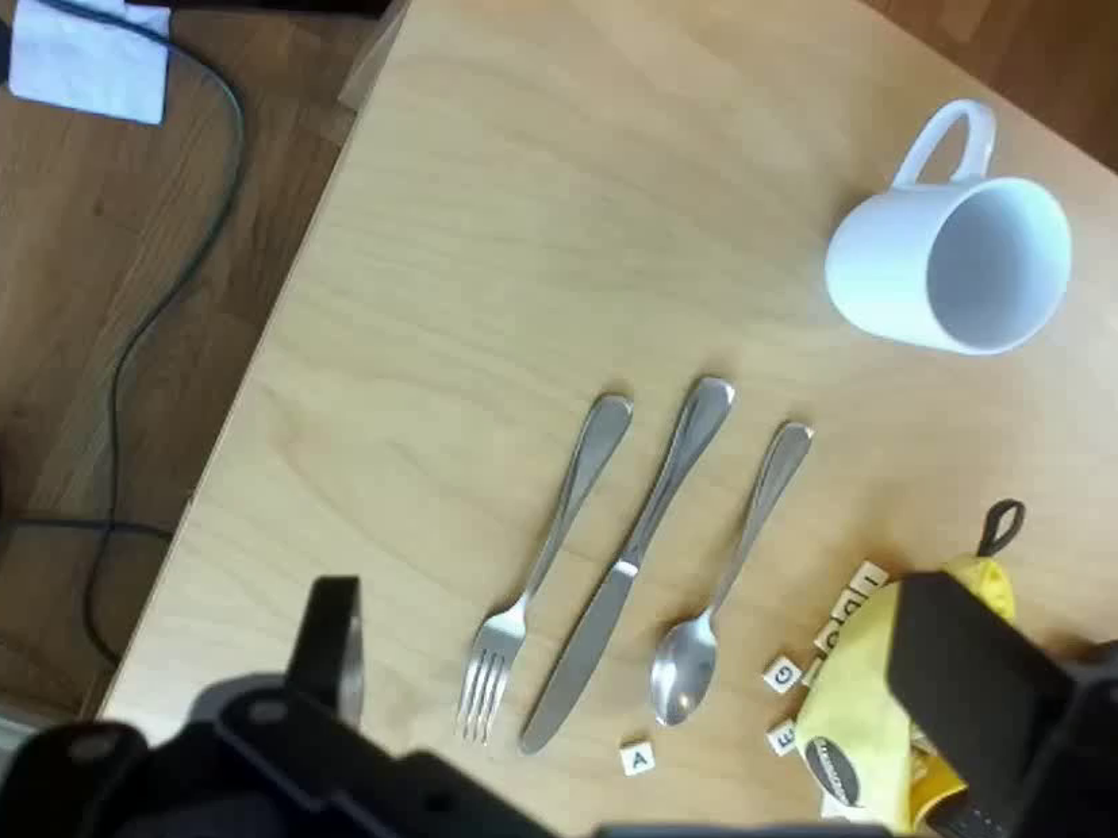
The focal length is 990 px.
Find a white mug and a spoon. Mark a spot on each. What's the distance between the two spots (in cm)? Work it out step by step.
White mug: pixel (892, 276), depth: about 49.8 cm
Spoon: pixel (683, 667), depth: about 59.1 cm
Offset across the image: about 22.8 cm
Depth offset = 59.1 - 49.8 = 9.3 cm
Total distance = sqrt(offset across the image^2 + depth offset^2) = sqrt(22.8^2 + 9.3^2) = 24.6 cm
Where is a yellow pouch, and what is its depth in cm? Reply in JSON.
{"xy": [859, 676], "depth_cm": 60.3}
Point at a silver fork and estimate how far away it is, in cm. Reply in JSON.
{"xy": [506, 627], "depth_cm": 57.4}
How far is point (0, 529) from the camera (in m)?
1.350
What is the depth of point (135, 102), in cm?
125.1
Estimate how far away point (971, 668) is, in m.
0.137
